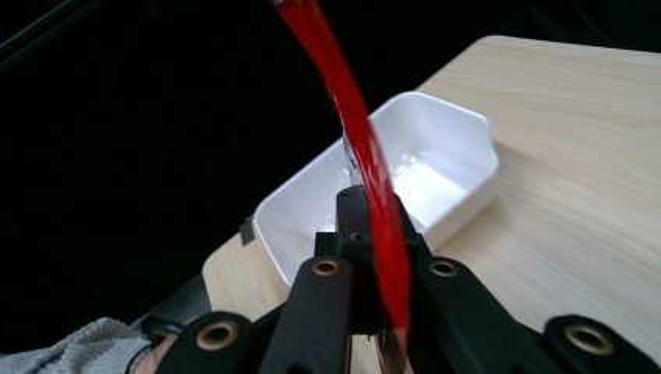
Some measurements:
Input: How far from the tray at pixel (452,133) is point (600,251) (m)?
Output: Looks like 0.172 m.
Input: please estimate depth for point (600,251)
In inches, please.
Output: Its depth is about 11.0 in.
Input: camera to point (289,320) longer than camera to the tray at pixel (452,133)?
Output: no
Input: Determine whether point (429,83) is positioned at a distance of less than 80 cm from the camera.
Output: yes
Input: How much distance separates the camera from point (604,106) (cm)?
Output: 36.7 cm, roughly.
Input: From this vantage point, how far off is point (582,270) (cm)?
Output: I'd say 27.6 cm.
